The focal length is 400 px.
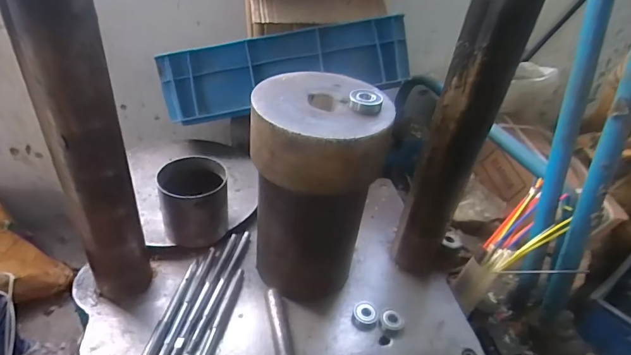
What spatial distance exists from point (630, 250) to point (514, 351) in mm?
730

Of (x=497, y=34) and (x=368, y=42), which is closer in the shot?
(x=497, y=34)

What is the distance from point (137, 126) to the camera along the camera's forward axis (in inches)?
38.57

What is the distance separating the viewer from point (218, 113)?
67.8cm

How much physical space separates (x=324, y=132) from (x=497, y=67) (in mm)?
192

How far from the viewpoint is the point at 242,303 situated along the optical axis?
0.500 m

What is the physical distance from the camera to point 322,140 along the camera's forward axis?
35.5 cm

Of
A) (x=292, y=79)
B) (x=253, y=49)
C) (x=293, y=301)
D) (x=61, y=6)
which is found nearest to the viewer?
(x=61, y=6)

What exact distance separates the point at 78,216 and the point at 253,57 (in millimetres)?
376

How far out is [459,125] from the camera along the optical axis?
43.9cm

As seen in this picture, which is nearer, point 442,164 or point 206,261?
point 442,164

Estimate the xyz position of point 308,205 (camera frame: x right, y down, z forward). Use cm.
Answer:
(-0.7, 3.1, 43.6)

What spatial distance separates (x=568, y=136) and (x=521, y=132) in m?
0.531

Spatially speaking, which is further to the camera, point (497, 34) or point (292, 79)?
point (292, 79)

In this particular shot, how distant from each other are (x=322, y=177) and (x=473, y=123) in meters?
0.186

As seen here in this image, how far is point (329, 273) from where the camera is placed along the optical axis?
517 mm

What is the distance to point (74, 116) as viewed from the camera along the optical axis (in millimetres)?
342

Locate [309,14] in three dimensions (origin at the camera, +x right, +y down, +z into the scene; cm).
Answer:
(-1.0, -27.9, 68.3)

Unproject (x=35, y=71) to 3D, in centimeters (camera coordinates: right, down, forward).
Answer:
(-22.1, -8.4, 31.6)

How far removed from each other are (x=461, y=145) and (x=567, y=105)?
6.48 inches

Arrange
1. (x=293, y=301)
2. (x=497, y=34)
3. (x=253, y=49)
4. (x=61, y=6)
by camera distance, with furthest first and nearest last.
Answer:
(x=253, y=49) → (x=293, y=301) → (x=497, y=34) → (x=61, y=6)

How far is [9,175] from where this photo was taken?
3.207 ft

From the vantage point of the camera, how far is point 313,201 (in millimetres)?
432
